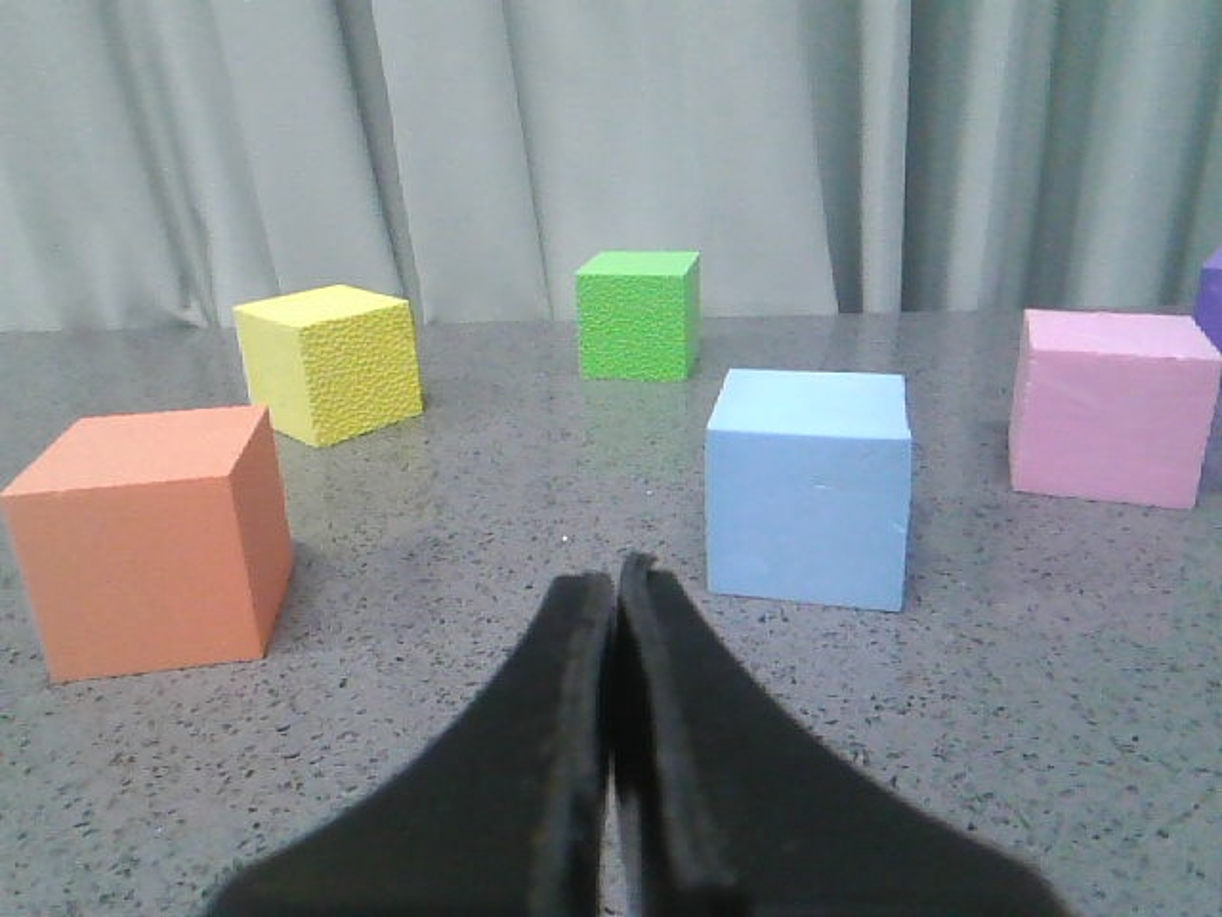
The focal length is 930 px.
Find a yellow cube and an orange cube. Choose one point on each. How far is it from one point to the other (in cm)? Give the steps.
Yellow cube: pixel (331, 362), depth ≈ 43.9 cm
Orange cube: pixel (149, 537), depth ≈ 26.7 cm
Offset in the image plane ≈ 6.0 cm
Depth offset = 43.9 - 26.7 = 17.2 cm
Straight-line distance = √(offset in the image plane² + depth offset²) = √(6.0² + 17.2²) = 18.2 cm
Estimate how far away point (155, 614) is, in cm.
27.6
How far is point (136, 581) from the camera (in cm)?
27.1
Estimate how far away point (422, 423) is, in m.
0.472
